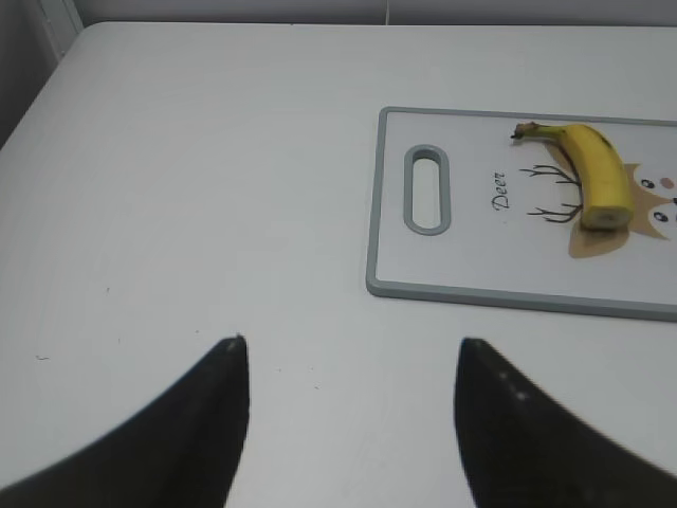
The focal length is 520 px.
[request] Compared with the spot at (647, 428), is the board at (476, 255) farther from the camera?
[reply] yep
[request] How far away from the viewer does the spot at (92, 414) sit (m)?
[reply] 0.344
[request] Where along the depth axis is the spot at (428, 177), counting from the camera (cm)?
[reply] 48.0
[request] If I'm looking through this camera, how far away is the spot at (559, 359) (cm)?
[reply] 36.3
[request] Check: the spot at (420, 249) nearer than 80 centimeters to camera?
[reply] yep
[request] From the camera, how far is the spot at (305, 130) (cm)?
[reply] 53.0
